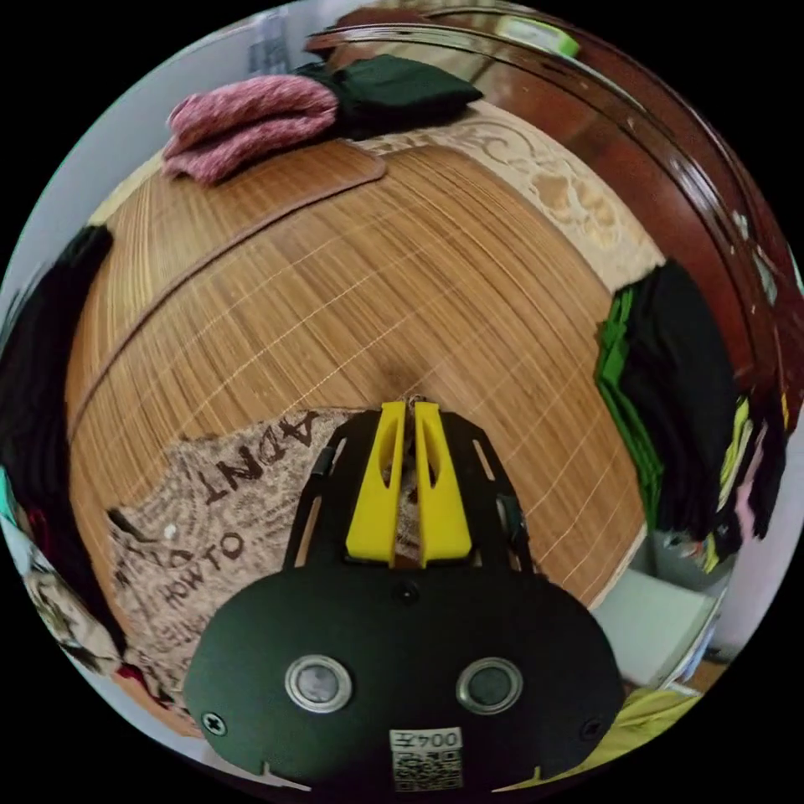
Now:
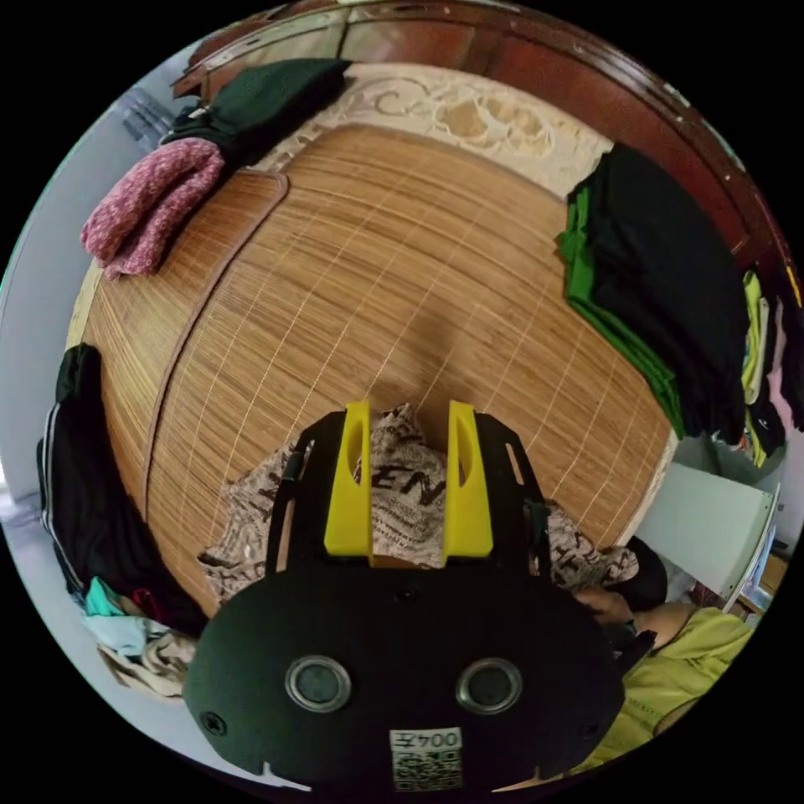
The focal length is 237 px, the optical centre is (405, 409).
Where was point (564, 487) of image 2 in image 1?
[552, 554]
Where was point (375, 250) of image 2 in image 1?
[451, 265]
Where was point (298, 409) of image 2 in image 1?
[312, 384]
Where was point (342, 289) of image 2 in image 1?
[409, 284]
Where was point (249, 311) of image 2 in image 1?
[300, 261]
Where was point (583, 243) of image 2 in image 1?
[622, 334]
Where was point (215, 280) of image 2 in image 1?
[276, 217]
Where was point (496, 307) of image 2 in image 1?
[541, 363]
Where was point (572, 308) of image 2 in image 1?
[597, 388]
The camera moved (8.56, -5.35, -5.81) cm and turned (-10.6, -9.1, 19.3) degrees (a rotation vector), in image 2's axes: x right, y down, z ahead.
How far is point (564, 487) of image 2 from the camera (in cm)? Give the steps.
Match in image 1: (552, 554)
Lens distortion: too large to triangulate
Depth ≈ 37.6 cm
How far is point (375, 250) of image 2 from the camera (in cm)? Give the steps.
Match in image 1: (451, 265)
Lens distortion: too large to triangulate
Depth ≈ 35.3 cm
